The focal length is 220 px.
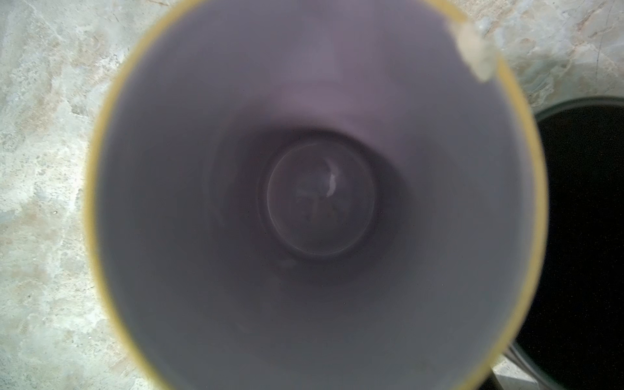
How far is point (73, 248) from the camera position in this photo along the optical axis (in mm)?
161

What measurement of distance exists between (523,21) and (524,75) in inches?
1.62

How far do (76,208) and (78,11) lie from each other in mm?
150

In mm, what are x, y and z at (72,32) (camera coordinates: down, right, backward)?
(-120, -200, -177)

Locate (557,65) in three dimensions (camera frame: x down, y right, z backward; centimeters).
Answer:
(-8.8, 17.6, -16.3)

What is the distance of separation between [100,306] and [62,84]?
16.3 centimetres

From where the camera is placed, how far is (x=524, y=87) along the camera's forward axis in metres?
0.162

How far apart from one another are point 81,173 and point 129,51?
96mm

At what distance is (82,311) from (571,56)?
1.307ft

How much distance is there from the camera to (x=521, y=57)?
6.48 inches

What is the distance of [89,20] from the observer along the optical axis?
0.582 ft

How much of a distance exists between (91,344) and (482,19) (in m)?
0.363

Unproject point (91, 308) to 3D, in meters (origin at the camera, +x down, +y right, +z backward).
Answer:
(0.078, -0.164, -0.157)

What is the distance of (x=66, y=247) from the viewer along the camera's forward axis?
0.161 metres

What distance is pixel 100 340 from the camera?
15.4 cm

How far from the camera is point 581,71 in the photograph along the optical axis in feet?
0.532

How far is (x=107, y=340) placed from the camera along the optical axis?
15.4 cm

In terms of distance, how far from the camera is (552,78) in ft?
0.533
